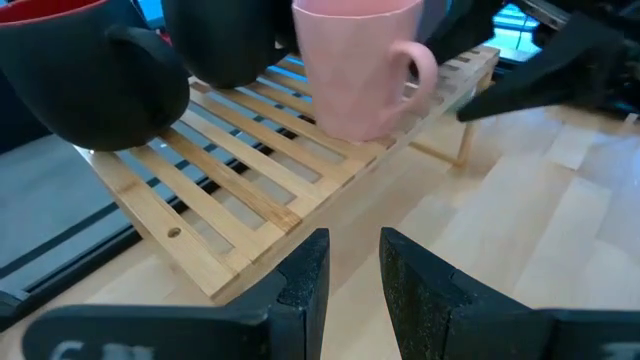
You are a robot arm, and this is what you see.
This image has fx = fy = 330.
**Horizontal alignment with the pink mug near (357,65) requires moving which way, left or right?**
right

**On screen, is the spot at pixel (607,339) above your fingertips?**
no

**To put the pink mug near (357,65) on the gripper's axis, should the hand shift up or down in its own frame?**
up

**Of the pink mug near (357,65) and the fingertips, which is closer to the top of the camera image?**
the pink mug near (357,65)

